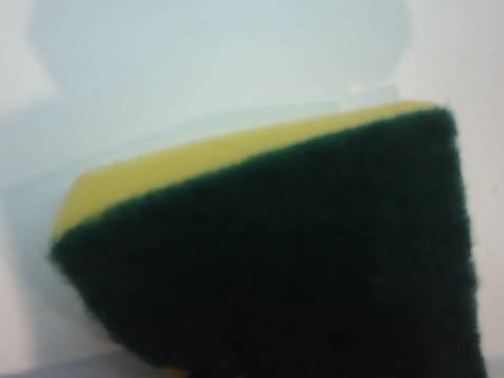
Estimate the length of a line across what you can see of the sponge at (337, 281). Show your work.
True size ≈ 7.6 cm
Endpoints: (93, 313), (472, 264)
Size in pixels = √((472 - 93)² + (313 - 264)²) = 382 px
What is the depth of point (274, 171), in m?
0.084
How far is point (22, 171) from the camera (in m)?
0.096
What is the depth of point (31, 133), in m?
0.096
